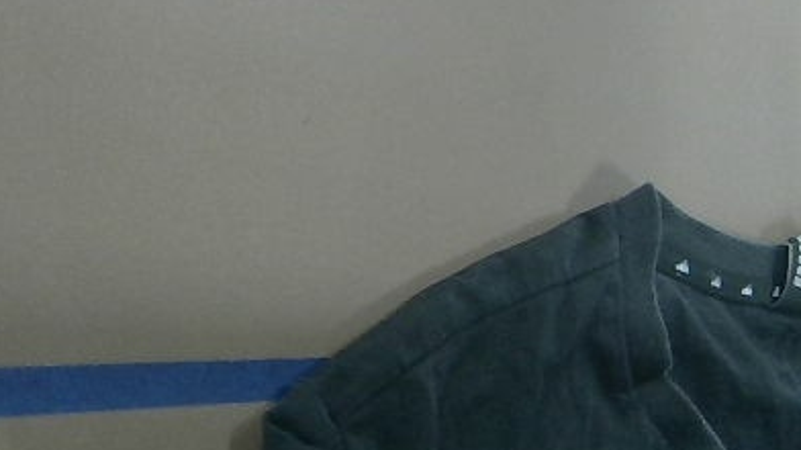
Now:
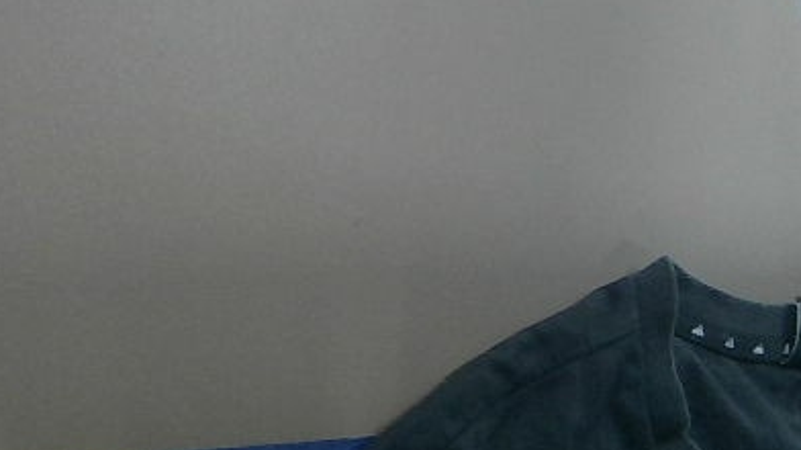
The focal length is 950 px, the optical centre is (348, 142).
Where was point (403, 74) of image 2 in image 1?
out of view
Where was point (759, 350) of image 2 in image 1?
[747, 291]
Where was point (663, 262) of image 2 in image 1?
[646, 190]
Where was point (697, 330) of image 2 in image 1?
[682, 266]
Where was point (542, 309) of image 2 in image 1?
[513, 231]
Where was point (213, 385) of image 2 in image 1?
[135, 293]
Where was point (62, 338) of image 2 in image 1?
out of view
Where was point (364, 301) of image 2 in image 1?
[313, 210]
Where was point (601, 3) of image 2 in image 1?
out of view
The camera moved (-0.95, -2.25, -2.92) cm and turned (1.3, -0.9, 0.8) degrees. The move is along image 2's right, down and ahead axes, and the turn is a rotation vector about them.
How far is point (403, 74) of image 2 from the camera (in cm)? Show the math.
In image 1: out of view, so can't triangulate
Depth ~ 29.2 cm
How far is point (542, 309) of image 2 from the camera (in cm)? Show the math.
In image 1: (513, 231)
Lens distortion: small
Corrected for the turn = (513, 231) rotated by (-1.3, 0.9, -0.8) degrees = (530, 251)
Parallax in y = 251 - 309 = -58 px
Pixels from centre = 251 - 142 = 109 px
Depth = (focal length * move down - pixels from centre * move ahead) / parallax = (950 * (-2.25) - 109 * (-2.92)) / (-58) = (-2137.5 - (-318.28)) / (-58) = -1819.22 / (-58) = 31.4 cm
